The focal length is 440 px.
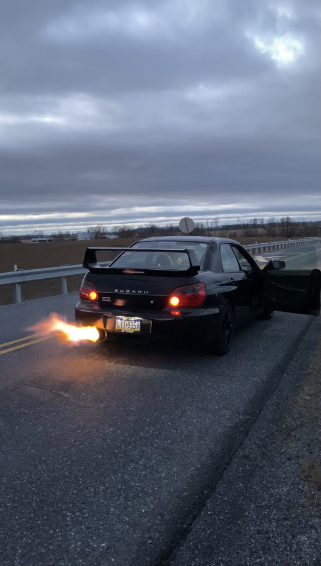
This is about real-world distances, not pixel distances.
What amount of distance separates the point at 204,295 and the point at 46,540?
323 centimetres

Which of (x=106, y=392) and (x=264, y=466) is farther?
(x=106, y=392)

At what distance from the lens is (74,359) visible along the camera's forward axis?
5.45 m

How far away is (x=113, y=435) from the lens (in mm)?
3381

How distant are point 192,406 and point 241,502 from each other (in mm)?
1450

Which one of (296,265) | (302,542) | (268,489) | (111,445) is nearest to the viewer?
(302,542)

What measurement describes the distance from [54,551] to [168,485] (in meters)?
0.80

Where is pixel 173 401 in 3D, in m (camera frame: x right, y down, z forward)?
(0.12, 1.10, 4.07)

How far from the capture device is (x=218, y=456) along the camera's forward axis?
304 centimetres

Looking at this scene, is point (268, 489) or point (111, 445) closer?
point (268, 489)

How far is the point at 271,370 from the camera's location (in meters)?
4.94

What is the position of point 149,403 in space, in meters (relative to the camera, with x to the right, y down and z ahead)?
(-0.10, 1.10, 4.02)

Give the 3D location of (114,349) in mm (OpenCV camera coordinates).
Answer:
(-605, 879, 5805)

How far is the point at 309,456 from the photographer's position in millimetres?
2986

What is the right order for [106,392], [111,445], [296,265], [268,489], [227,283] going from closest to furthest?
[268,489] < [111,445] < [106,392] < [227,283] < [296,265]

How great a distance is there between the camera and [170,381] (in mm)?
4609

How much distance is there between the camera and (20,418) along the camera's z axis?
12.1 ft

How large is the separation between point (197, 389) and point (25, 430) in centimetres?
168

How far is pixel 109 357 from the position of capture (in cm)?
545

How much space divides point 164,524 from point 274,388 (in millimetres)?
2317

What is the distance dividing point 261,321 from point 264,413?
165 inches

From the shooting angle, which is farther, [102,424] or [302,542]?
[102,424]

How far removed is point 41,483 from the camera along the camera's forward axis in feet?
9.04
